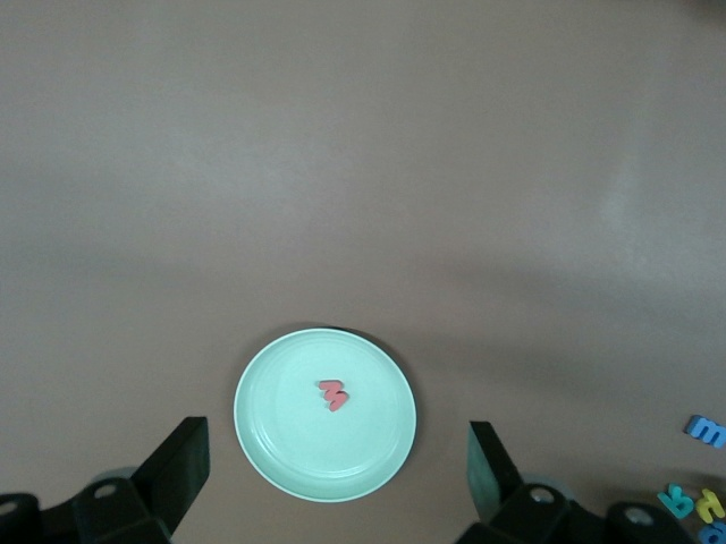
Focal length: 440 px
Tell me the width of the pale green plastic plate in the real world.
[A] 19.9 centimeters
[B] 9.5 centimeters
[A]
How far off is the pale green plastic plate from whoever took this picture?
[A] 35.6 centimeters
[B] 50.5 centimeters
[B]
